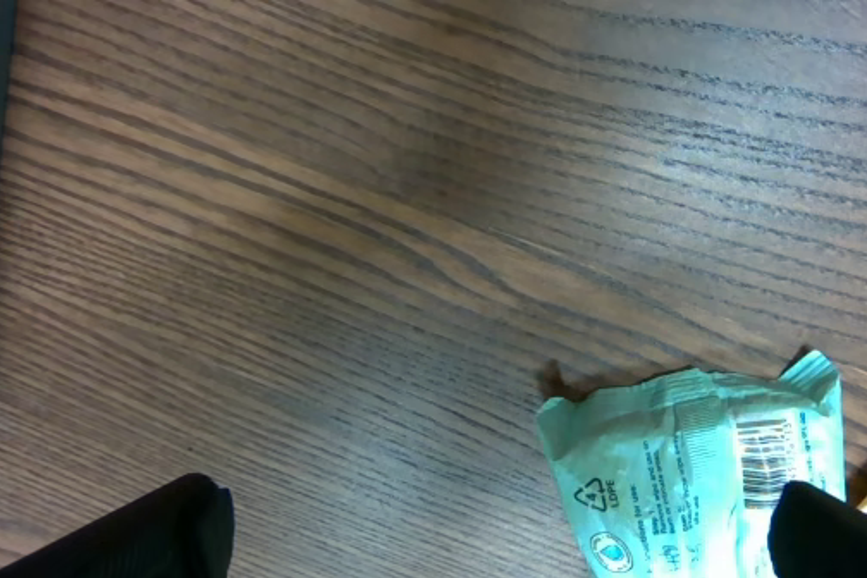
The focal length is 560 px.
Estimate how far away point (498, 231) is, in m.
0.159
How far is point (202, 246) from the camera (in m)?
0.170
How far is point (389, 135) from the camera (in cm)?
15.5
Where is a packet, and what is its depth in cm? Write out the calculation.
Location: (678, 453)
Edge pixels: (568, 518), (842, 477)
Size in the image = √((842 - 568)² + (518 - 477)²) = 277 px
True size ≈ 7.4 cm
Distance = focal length · true size / size in the image = 560 · 7.4 / 277 = 15.0 cm
